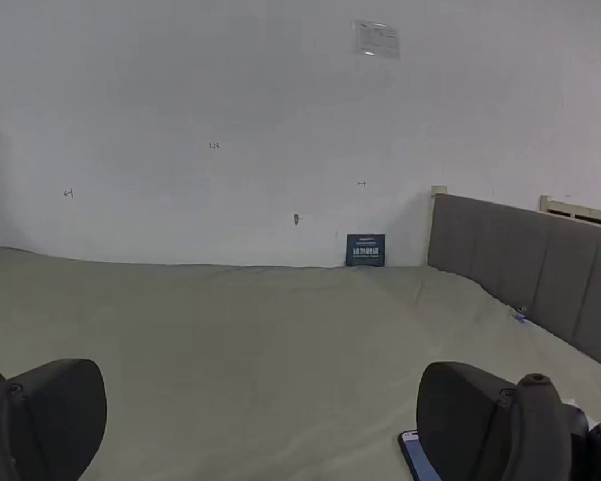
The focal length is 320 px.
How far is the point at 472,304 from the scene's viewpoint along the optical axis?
0.842 metres

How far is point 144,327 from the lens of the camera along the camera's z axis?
676mm

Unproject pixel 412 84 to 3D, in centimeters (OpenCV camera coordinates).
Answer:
(51.0, -67.2, 125.6)

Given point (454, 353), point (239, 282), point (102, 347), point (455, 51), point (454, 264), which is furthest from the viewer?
point (455, 51)

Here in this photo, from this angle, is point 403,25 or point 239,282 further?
point 403,25

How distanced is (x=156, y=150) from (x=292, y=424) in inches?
42.75

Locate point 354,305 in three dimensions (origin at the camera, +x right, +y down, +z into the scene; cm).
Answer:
(15.5, 18.5, 88.9)

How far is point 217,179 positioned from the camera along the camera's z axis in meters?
1.201

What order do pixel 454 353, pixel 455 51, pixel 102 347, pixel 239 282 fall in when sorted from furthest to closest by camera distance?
pixel 455 51 → pixel 239 282 → pixel 454 353 → pixel 102 347

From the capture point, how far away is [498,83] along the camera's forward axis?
1326 mm

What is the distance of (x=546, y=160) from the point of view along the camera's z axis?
1.483 m

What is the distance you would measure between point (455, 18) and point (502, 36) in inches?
12.82

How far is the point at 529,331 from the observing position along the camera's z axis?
659mm

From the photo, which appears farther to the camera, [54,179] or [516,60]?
[516,60]

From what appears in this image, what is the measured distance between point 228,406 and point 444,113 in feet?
4.671

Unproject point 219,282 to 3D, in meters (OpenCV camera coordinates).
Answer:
(-0.261, 0.139, 1.010)

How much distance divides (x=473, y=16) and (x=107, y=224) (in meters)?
2.017

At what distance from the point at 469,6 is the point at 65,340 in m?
2.095

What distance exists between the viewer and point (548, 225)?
695 millimetres

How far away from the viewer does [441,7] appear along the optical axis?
1.194m

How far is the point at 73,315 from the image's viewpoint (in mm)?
652

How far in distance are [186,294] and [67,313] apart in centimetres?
34.7
